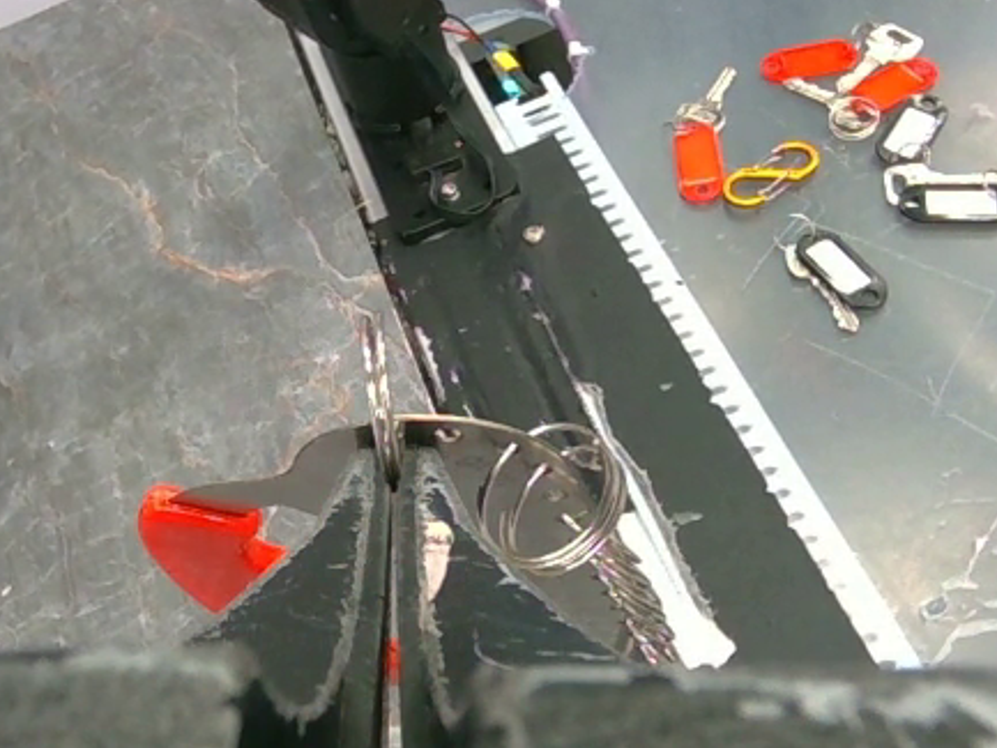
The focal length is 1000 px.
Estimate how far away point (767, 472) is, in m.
0.41
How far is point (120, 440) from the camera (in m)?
0.51
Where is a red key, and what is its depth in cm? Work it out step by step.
Position in the image: (827, 56)
Edges: (762, 70), (859, 52)
Apparent size = √((859 − 762)² + (70 − 52)²) = 99 px
True size ≈ 5.0 cm
Distance = focal length × true size ÷ apparent size = 1000 × 5.0 ÷ 99 = 50.5 cm
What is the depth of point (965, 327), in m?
0.43
